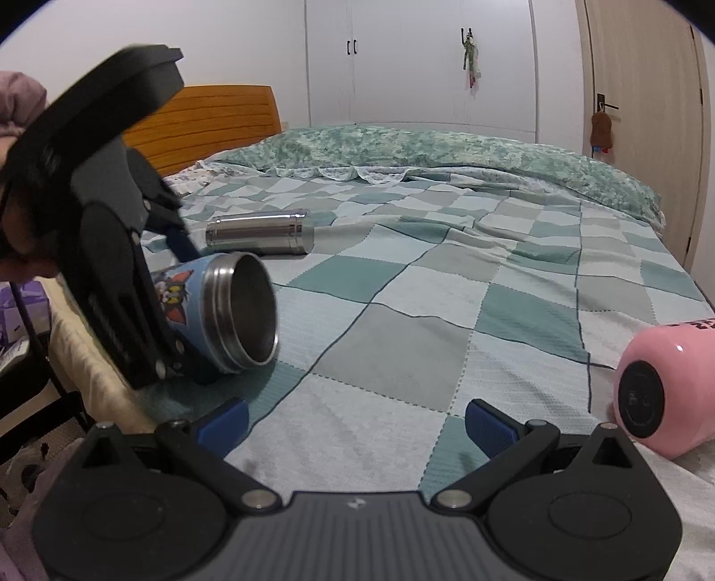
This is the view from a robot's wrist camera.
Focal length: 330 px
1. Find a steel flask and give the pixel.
<259, 233>
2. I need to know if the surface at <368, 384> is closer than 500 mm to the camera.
Yes
